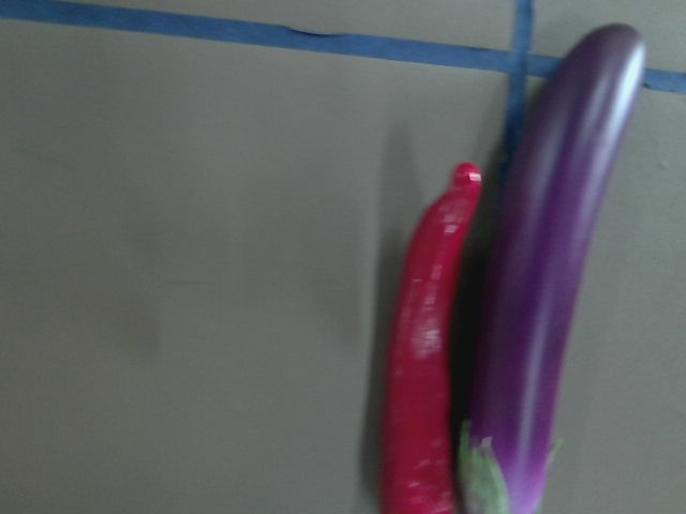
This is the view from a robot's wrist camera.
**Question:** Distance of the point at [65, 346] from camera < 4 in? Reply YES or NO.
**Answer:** NO

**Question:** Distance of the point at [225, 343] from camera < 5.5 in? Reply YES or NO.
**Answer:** NO

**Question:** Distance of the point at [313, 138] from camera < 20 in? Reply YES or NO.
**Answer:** YES

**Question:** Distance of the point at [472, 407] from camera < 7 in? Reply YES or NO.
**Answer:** NO

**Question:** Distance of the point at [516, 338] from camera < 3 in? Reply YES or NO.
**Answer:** NO

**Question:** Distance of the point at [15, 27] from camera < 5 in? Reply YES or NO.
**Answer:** NO

